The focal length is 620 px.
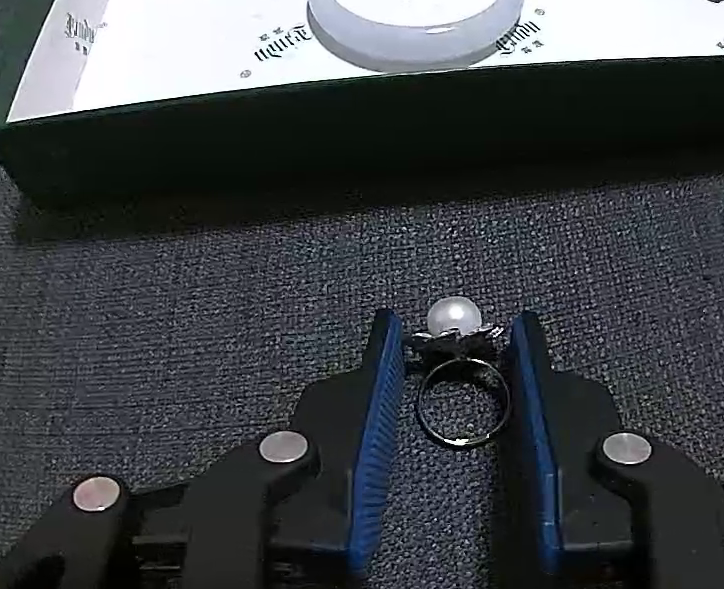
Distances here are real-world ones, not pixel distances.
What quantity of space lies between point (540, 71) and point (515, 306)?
5.2cm

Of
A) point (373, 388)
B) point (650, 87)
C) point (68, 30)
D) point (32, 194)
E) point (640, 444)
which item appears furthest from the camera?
point (68, 30)

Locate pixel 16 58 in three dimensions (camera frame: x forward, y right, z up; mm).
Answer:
(140, -97, 58)

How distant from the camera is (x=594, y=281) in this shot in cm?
13.5

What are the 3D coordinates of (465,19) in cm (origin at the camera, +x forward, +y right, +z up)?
(16.3, 2.9, 7.9)

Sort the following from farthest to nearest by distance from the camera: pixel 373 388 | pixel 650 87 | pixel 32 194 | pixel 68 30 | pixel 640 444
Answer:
pixel 68 30, pixel 32 194, pixel 650 87, pixel 373 388, pixel 640 444

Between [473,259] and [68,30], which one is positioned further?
[68,30]

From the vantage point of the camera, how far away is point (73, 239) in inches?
5.94

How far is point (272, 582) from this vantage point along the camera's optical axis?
66mm

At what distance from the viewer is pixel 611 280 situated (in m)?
0.135

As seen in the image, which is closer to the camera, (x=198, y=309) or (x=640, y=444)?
(x=640, y=444)

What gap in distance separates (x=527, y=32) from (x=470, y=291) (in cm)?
8.9

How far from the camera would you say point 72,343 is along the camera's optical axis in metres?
0.138

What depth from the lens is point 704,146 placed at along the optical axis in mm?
148

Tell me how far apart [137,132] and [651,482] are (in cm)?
11.9

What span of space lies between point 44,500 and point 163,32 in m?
0.144

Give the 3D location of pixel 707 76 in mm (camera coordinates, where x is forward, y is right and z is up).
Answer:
(120, 80, 49)

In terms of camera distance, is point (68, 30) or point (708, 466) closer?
point (708, 466)

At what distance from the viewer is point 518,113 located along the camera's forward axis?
130mm

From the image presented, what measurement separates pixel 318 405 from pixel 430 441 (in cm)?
3.6

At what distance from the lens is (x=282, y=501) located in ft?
0.259

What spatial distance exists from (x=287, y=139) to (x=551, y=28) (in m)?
0.097

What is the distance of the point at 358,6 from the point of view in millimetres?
180
